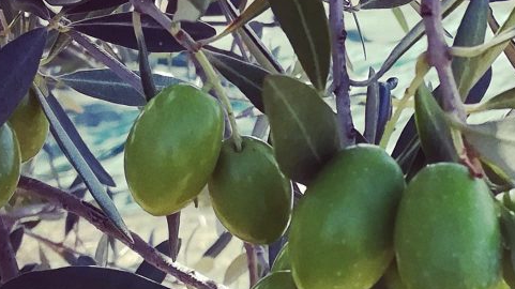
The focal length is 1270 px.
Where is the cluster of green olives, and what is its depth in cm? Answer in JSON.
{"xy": [389, 276], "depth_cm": 19.8}
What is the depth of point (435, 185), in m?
0.180
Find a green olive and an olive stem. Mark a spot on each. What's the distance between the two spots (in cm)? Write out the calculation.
Green olive: at (449, 247), depth ≈ 17.7 cm
Olive stem: at (220, 95), depth ≈ 21.8 cm
Difference in the image plane ≈ 4.5 cm
Depth difference = 21.8 - 17.7 = 4.1 cm
Straight-line distance = sqrt(difference in the image plane^2 + depth difference^2) = sqrt(4.5^2 + 4.1^2) = 6.1 cm
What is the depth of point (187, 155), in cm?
22.3
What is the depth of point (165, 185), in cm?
22.3
